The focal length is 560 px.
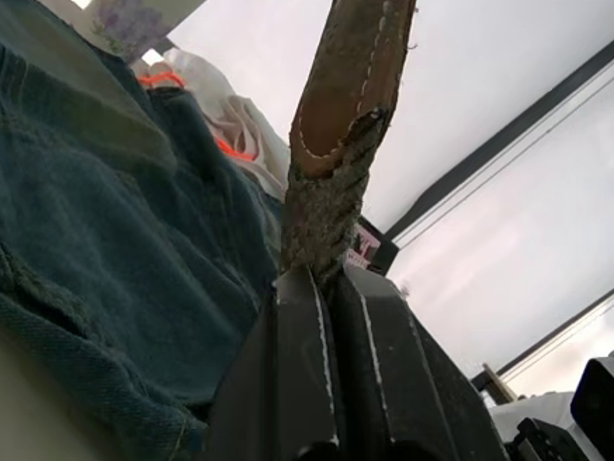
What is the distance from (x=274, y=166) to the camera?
0.724m

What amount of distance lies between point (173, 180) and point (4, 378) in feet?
0.752

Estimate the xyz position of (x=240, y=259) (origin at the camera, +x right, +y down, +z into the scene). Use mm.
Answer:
(-46, 20, 379)

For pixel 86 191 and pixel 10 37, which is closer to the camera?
pixel 86 191

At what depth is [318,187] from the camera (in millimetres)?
98

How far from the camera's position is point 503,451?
0.062 m

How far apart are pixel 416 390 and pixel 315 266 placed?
0.105ft

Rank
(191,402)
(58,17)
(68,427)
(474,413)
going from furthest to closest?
(58,17), (191,402), (68,427), (474,413)

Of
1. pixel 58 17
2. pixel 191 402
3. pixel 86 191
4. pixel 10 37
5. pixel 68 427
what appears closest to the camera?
pixel 68 427

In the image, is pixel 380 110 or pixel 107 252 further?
pixel 107 252

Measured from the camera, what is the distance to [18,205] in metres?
0.206

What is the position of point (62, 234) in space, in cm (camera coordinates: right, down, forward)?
(-9.7, 0.1, 21.3)

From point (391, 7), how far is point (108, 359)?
133 millimetres

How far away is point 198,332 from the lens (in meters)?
0.252

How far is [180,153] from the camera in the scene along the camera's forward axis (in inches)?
17.30

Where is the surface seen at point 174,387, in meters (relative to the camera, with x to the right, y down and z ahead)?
(-0.050, 0.059, 0.204)

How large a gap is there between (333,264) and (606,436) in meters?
0.244

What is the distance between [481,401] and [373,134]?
0.147ft

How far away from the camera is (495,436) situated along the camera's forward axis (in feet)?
0.206

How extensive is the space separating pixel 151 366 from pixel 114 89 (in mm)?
270

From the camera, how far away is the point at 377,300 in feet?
0.254

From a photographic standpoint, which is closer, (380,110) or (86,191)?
(380,110)

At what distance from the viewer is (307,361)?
66 millimetres
